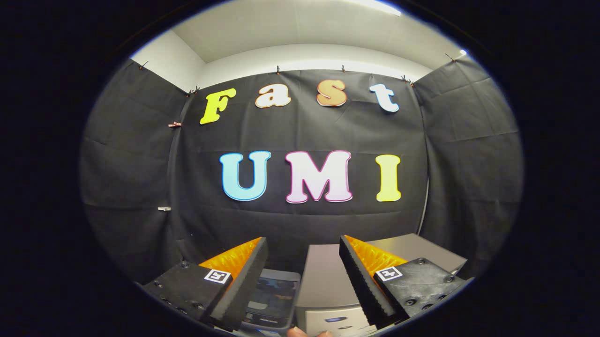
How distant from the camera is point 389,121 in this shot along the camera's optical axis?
24.08 inches

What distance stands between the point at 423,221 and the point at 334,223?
47.8 cm

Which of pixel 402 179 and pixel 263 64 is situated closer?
pixel 402 179

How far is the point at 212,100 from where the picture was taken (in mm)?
673

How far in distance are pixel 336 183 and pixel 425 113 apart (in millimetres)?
681

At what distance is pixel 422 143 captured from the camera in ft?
1.96

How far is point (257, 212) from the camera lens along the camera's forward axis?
0.60 metres

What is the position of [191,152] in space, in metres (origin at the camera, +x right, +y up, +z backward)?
(-0.583, 0.131, -0.636)

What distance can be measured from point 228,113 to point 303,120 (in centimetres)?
38.9

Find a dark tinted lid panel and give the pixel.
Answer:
[274, 292]

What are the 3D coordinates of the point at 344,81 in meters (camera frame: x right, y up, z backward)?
(0.205, 0.549, -0.632)

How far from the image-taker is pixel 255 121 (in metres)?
0.64

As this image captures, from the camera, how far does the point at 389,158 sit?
0.60 meters

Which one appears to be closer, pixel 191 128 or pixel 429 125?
pixel 429 125

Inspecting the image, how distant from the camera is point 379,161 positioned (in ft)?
1.97

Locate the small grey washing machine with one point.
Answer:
(324, 276)

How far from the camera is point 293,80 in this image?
2.149 feet

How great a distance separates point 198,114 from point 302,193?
0.78m
